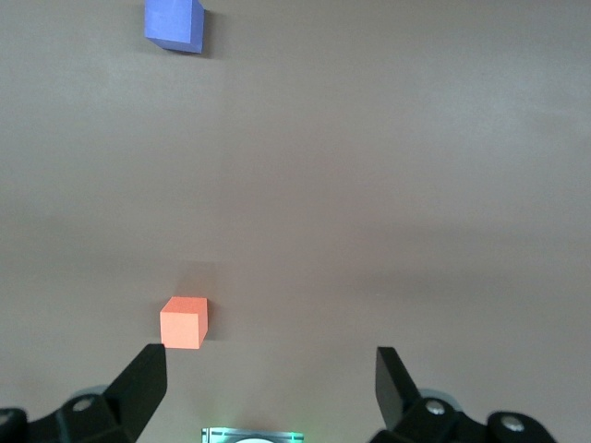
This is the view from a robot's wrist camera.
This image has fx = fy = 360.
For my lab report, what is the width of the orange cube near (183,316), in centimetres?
7.4 cm
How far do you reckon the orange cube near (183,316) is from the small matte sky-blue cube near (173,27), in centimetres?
41.5 cm
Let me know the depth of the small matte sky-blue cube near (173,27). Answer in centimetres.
45.7 cm
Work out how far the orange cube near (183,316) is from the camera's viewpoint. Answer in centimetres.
56.4 cm
